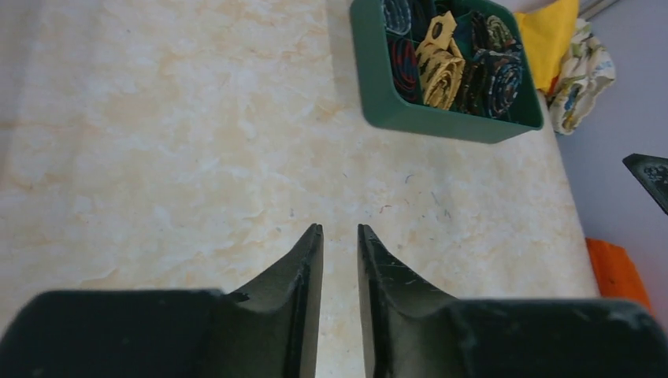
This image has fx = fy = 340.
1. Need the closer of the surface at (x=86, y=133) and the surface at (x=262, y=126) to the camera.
The surface at (x=86, y=133)
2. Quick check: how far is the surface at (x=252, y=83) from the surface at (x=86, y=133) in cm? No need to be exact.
18 cm
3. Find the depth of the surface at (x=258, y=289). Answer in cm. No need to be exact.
8 cm
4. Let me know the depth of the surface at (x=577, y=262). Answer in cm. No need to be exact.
63 cm
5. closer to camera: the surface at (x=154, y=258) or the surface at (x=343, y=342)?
The surface at (x=154, y=258)
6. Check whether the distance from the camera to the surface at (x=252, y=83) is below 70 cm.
Yes
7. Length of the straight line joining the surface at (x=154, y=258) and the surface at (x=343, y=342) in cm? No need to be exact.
22 cm
